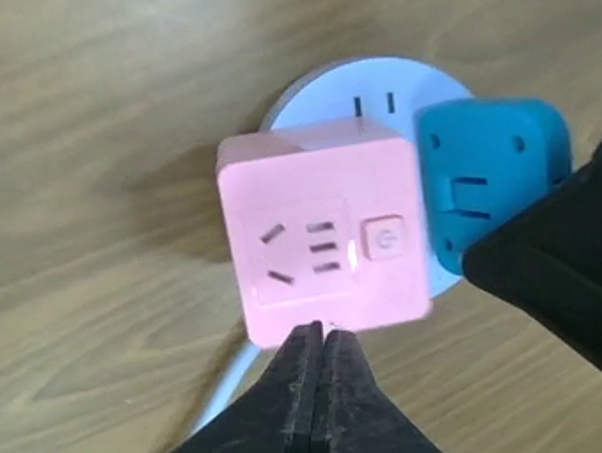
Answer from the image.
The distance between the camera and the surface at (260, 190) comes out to 0.204 m.
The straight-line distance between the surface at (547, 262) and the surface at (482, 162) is 0.043 m.
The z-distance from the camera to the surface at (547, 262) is 0.214 m.
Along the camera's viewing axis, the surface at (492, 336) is 0.346 m out.
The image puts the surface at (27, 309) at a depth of 0.265 m.
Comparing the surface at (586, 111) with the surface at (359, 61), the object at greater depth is the surface at (586, 111).
